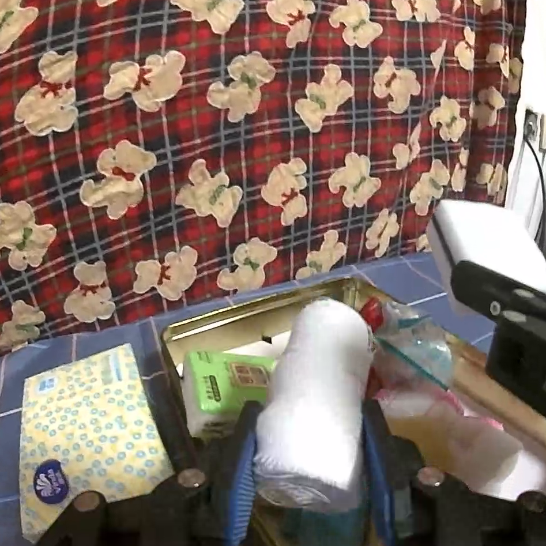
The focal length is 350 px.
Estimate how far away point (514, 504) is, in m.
0.07
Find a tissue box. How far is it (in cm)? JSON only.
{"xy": [89, 433], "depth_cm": 15.9}
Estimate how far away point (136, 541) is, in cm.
6.4
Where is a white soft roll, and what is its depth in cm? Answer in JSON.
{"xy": [309, 425], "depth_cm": 9.8}
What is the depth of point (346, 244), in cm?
46.5
